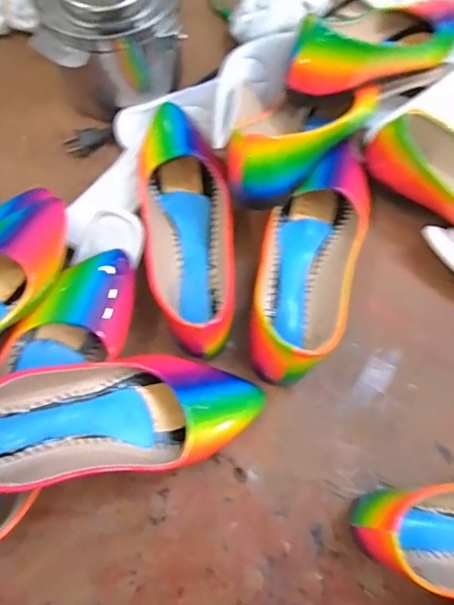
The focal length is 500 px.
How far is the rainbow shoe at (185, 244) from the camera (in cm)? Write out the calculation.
Edges: (177, 105), (198, 357)
True span across the view ~ 23.0 cm
Span in the image = sqrt((198 - 177)**2 + (357 - 105)**2) = 253 px
Distance from the camera = focal length * true span / span in the image = 500 * 23.0 / 253 = 45.5 cm
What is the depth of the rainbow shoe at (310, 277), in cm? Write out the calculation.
Edges: (339, 144), (283, 383)
True span across the view ~ 21.7 cm
Span in the image = sqrt((339 - 283)**2 + (383 - 144)**2) = 245 px
Distance from the camera = focal length * true span / span in the image = 500 * 21.7 / 245 = 44.3 cm
